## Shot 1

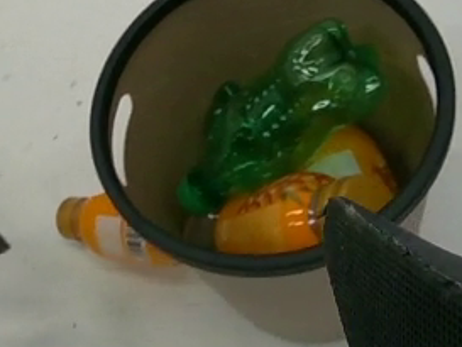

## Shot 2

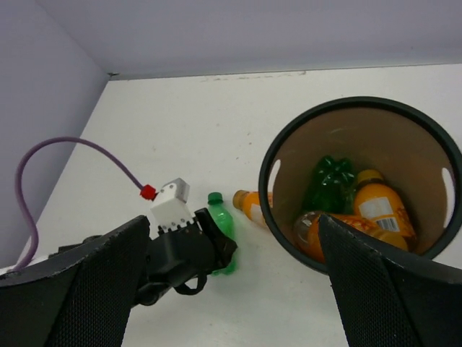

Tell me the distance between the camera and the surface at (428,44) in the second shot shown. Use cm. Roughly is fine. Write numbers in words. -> Fifty-seven centimetres
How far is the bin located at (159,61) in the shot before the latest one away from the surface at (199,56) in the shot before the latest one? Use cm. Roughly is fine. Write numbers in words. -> Three centimetres
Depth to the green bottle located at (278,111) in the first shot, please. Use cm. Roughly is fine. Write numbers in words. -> Forty centimetres
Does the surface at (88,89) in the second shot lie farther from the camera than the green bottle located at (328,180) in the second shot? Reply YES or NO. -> YES
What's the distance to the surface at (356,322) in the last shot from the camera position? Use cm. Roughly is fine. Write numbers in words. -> Ten centimetres
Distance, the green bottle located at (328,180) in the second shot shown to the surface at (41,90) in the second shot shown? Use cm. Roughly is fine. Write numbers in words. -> Eighty-three centimetres
